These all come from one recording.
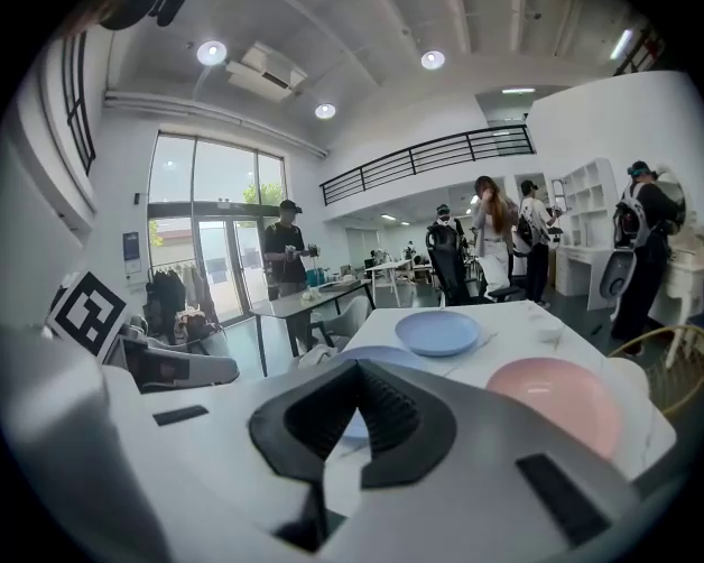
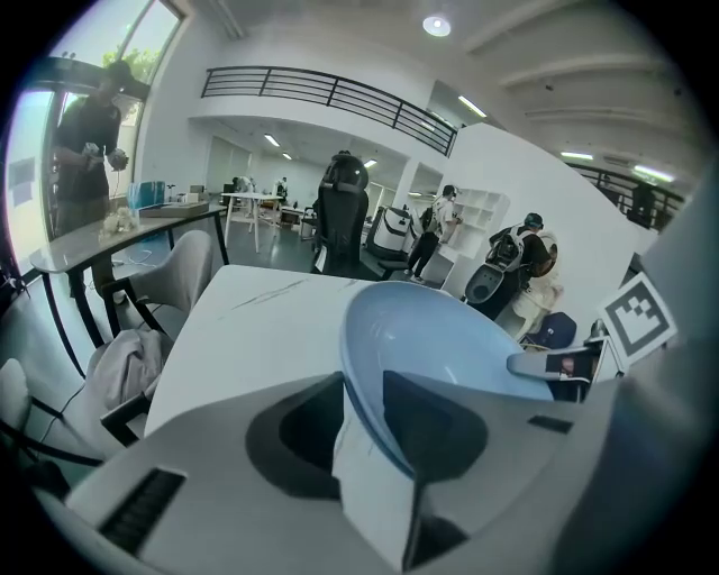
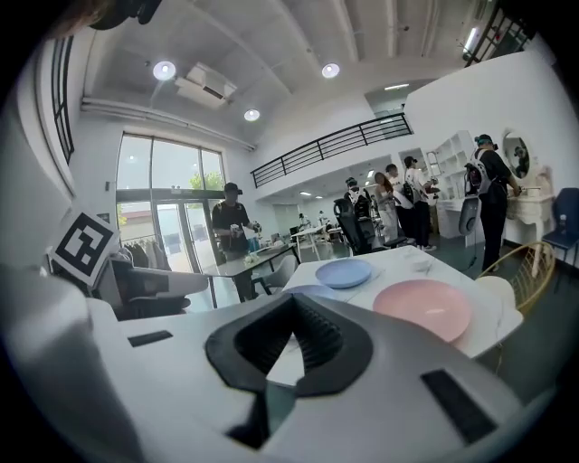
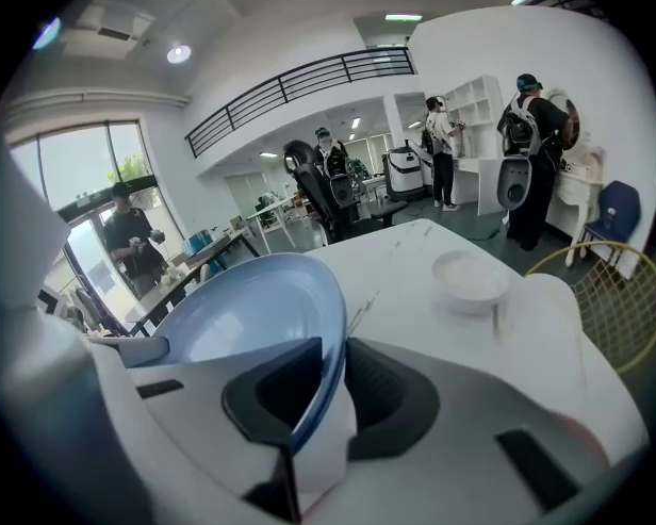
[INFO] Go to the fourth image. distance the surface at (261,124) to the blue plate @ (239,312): 4.5 m
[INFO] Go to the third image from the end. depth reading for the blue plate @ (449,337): 0.2 m
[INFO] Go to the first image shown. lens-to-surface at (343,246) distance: 6.2 m
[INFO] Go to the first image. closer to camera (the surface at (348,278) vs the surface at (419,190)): the surface at (348,278)
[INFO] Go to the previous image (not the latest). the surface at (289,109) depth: 4.4 m
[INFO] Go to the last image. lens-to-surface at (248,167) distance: 5.4 m
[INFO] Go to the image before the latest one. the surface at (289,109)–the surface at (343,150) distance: 2.8 m
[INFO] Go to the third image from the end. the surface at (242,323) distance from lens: 0.2 m
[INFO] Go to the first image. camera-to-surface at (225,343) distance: 2.5 m
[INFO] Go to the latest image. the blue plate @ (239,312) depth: 0.2 m
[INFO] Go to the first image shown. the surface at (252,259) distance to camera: 3.8 m
